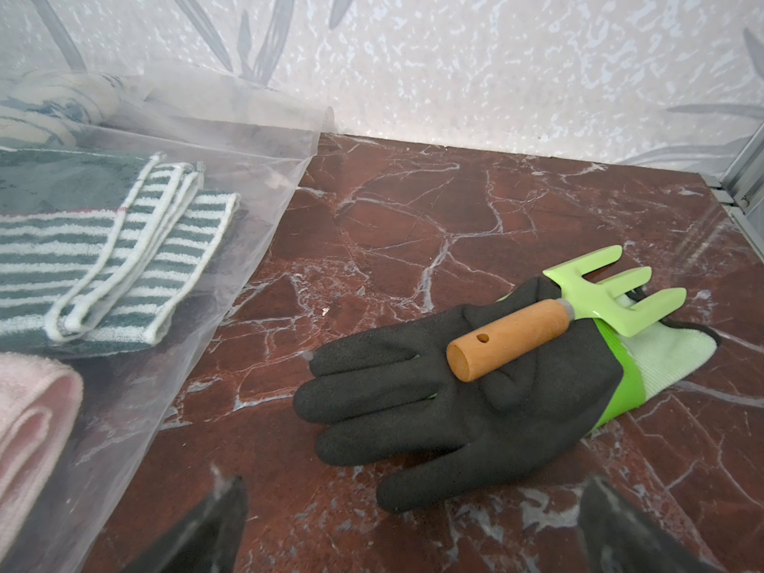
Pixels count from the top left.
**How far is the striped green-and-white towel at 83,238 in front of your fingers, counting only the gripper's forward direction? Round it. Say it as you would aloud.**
Sixteen centimetres.

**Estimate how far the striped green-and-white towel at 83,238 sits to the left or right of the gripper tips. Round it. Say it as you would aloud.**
Twenty-three centimetres left.

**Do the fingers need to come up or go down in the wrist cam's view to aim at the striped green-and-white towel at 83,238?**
Up.

